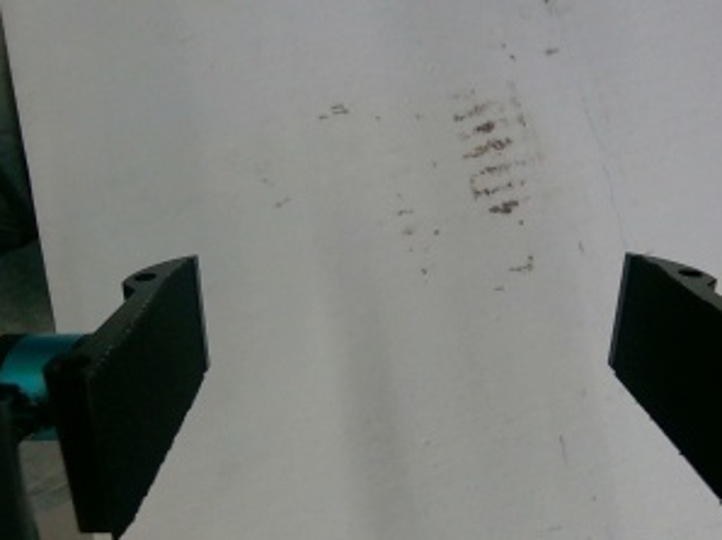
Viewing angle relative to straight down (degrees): 6°
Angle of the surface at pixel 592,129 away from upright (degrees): 90°
